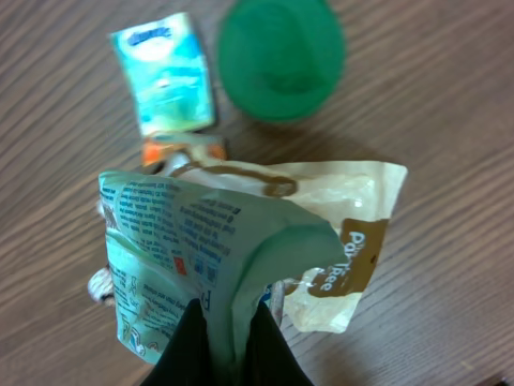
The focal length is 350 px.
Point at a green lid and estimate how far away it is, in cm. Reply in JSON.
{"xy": [281, 43], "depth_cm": 17.2}
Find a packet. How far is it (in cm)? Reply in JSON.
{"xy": [193, 250], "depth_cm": 9.2}
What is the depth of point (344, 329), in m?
0.297
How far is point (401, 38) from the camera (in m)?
0.248
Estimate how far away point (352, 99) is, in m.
0.258
